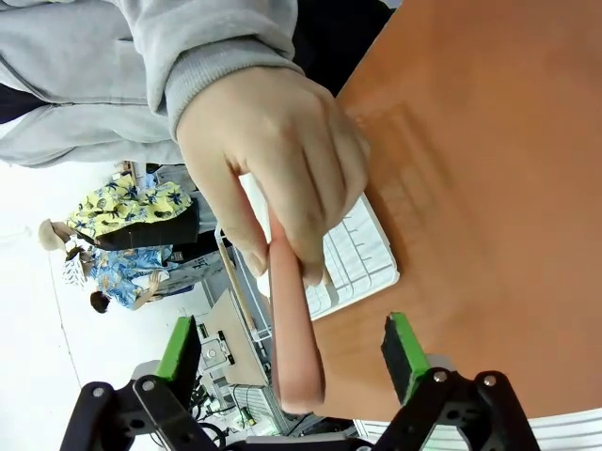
Which would the camera see as farther away: point (498,85) or point (206,300)?
A: point (206,300)
B: point (498,85)
A

Please report the distance between the lens and point (490,122).
A: 0.35m
B: 0.17m
A

For this image, determine the depth of point (198,267).
A: 3.86m
B: 1.84m
A

please estimate depth for point (187,256)
A: 2.43m
B: 1.17m
C: 0.57m
D: 0.27m
A

Please tell me the depth of point (493,388) as seen from the camera.
A: 0.19m
B: 0.34m
C: 0.61m
D: 0.11m
D

Depth to point (8,303), please.
A: 2.19m
B: 0.65m
C: 4.02m
D: 1.19m
C

